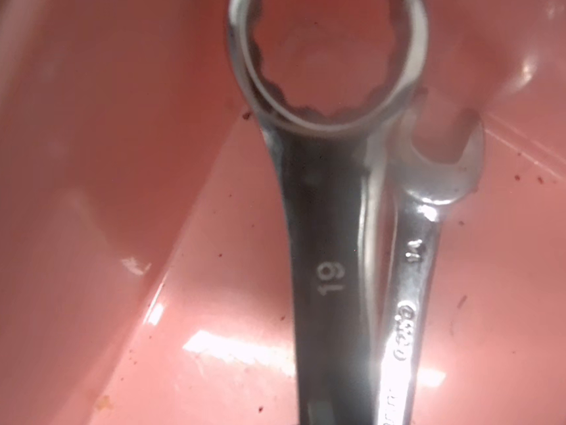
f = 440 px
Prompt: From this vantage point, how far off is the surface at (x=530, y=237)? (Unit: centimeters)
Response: 12.6 centimeters

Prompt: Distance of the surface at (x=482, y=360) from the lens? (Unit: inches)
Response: 5.4 inches

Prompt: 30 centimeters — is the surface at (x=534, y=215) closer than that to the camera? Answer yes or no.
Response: yes

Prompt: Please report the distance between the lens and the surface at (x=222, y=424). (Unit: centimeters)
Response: 15.2 centimeters

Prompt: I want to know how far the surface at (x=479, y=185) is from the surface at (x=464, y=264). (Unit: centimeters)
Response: 2.3 centimeters

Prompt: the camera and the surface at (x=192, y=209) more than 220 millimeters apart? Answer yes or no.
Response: no

